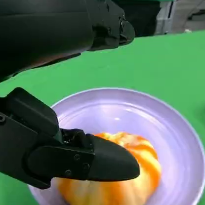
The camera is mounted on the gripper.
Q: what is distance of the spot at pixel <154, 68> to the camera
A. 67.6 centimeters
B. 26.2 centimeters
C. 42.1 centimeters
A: C.
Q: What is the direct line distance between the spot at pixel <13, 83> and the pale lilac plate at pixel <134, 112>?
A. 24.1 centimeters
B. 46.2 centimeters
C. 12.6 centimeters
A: A.
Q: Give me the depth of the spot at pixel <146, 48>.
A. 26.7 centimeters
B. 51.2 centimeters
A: B.
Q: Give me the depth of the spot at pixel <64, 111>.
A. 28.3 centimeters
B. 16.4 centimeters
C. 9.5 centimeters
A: A.
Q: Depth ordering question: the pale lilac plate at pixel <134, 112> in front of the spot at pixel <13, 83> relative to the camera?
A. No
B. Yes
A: B.
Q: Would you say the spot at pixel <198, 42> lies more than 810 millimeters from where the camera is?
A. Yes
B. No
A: B.
